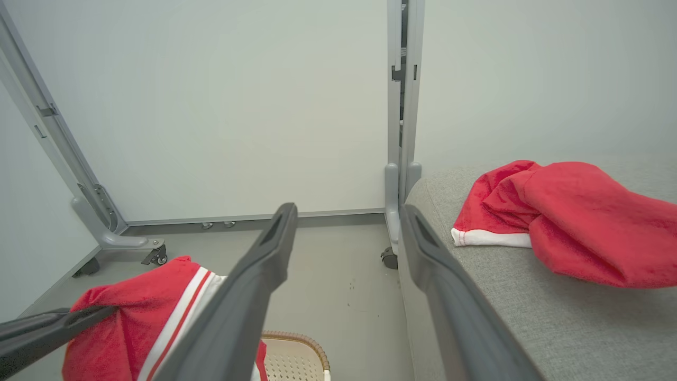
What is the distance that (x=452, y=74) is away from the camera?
0.65 m

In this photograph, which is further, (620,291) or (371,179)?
(371,179)

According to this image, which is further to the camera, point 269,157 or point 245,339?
point 269,157

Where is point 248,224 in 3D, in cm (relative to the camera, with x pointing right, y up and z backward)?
(-36.5, -5.7, -100.8)

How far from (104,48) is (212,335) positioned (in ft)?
3.11

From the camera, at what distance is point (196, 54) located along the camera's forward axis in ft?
2.12

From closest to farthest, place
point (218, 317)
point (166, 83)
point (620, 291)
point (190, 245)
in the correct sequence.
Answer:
point (218, 317) → point (620, 291) → point (166, 83) → point (190, 245)

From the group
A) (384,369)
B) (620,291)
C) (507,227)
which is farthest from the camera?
(384,369)

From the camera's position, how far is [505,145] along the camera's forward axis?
2.437 feet

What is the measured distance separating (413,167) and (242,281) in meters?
0.77

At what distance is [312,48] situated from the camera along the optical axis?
25.00 inches

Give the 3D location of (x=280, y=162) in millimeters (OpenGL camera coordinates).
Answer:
(-188, 148, -798)

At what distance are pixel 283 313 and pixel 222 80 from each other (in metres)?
0.64

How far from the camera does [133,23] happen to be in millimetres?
607

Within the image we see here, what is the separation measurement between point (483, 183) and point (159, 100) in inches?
33.14

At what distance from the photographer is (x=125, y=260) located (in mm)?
876

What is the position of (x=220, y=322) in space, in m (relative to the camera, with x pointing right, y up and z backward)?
(-0.029, -0.027, -0.061)

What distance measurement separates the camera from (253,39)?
62.8 cm

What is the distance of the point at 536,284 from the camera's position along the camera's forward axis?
248 mm

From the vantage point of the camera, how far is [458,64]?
63.8 cm

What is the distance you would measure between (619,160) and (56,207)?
1327 millimetres

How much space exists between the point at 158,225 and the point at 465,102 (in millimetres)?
1139

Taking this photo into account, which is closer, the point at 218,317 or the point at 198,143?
the point at 218,317
